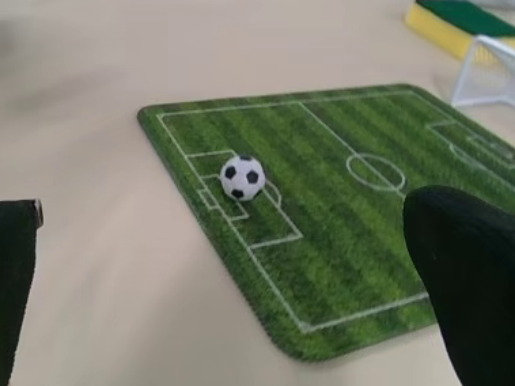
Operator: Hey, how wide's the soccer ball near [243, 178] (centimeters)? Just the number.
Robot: 2.2
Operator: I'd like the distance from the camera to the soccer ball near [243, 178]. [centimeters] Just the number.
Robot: 26.7
